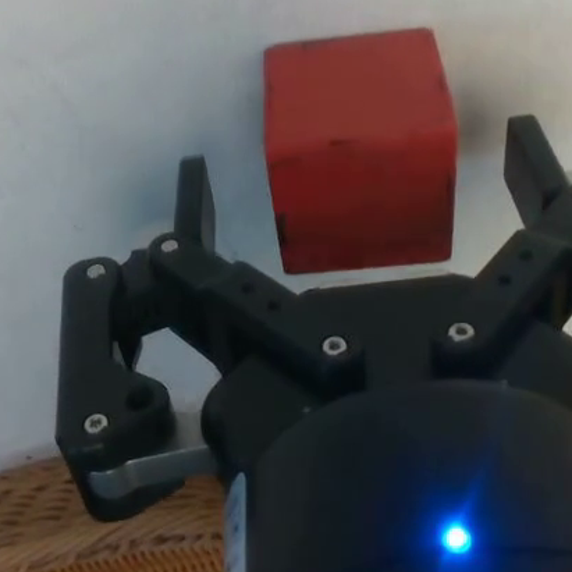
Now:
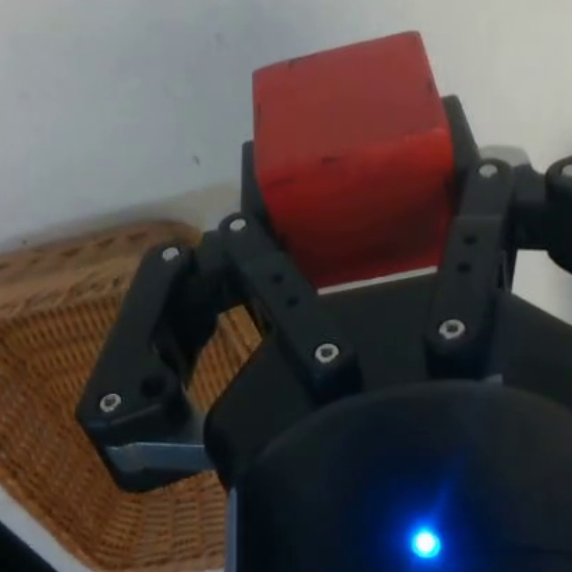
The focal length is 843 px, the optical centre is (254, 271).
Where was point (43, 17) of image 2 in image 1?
[26, 255]
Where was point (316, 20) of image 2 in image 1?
hidden
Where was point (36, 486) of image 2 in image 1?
out of view
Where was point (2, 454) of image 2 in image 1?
out of view
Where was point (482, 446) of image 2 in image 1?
on the gripper
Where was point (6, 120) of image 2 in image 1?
out of view
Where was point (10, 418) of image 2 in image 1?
out of view
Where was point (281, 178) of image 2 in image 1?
moved
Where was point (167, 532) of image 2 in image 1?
out of view
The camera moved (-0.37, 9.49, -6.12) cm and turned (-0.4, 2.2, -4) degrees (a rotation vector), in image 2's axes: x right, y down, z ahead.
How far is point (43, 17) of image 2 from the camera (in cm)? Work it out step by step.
Match in image 1: (26, 255)
Lens distortion: small
Without the rotation = (26, 255) rotated by (0.4, -2.2, 4) degrees = (-7, 232)
Shift in y = 232 - 17 = 215 px
Pixels from centre = 232 - 271 = -39 px
Depth = (focal length · move down - pixels from centre · move ahead) / shift = (843 · 9.49 - (-39) · (-6.12)) / 215 = (8000.07 - 238.68) / 215 = 7761.39 / 215 = 36.1 cm
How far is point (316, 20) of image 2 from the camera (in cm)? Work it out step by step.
Match in image 1: hidden, so can't triangulate
Estimated depth ≈ 36.5 cm
